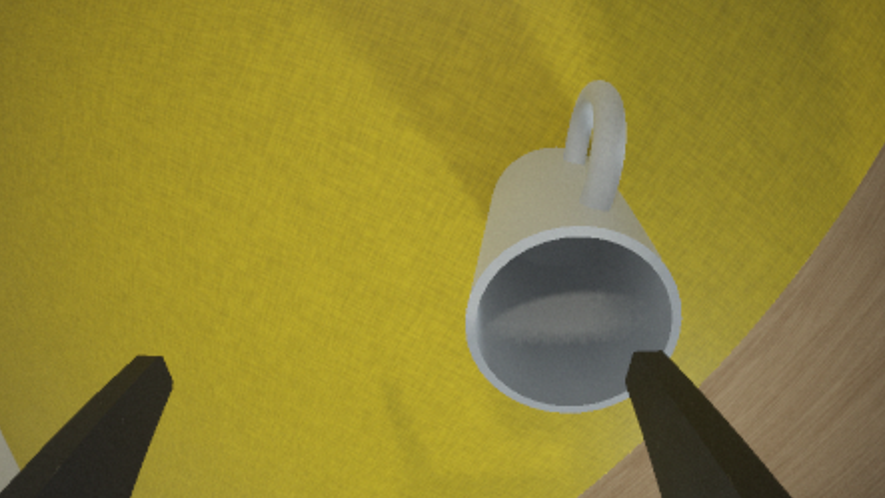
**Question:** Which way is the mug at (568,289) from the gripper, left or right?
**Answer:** Right.

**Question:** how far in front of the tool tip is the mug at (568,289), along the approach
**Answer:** Roughly 0.111 m.

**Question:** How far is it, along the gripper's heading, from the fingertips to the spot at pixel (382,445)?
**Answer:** The spot at pixel (382,445) is 0.156 m ahead.

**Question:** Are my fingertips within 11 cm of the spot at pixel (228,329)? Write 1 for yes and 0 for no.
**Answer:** 0

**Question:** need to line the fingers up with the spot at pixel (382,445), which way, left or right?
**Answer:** left

